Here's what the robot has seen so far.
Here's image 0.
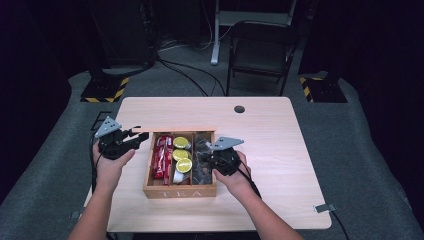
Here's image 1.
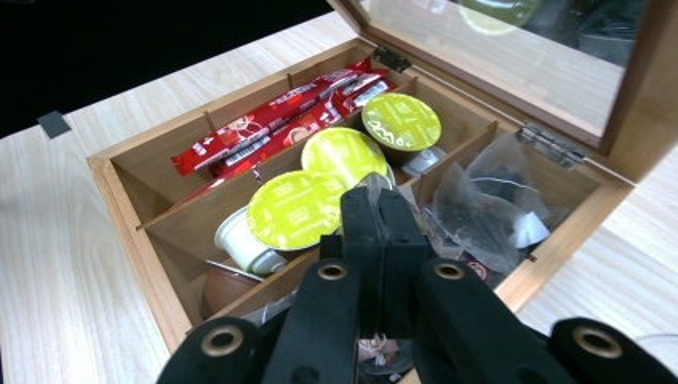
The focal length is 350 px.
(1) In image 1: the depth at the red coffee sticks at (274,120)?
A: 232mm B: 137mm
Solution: A
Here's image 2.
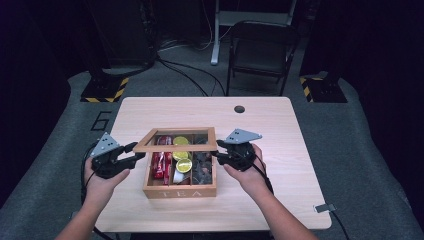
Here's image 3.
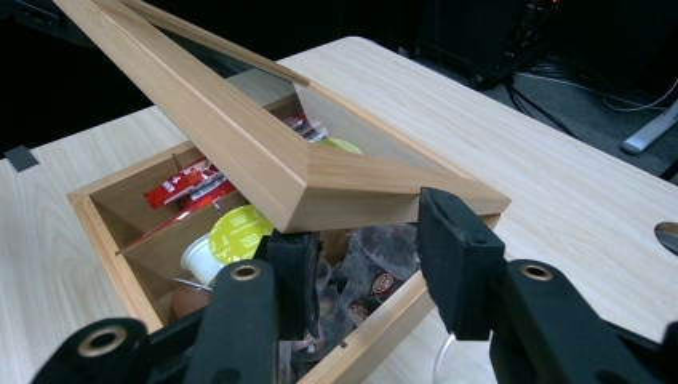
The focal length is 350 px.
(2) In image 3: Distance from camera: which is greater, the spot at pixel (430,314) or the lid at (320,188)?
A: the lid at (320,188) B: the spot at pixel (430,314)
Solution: B
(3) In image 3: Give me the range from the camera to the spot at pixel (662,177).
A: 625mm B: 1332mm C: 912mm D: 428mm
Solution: C
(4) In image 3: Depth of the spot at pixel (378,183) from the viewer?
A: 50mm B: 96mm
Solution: B
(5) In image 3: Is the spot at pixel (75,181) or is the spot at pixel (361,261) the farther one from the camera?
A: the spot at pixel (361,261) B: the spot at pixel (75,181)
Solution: B
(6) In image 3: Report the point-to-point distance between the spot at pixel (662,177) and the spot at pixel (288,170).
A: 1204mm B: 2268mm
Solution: A
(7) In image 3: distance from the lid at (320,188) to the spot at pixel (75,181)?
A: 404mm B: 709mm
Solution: A
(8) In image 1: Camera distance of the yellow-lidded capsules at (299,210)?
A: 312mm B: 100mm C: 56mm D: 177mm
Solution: D
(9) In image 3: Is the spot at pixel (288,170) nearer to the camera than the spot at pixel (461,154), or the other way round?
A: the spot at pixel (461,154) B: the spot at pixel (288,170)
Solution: B
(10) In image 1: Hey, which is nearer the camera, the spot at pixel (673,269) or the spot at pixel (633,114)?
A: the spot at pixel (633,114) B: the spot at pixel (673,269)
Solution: A
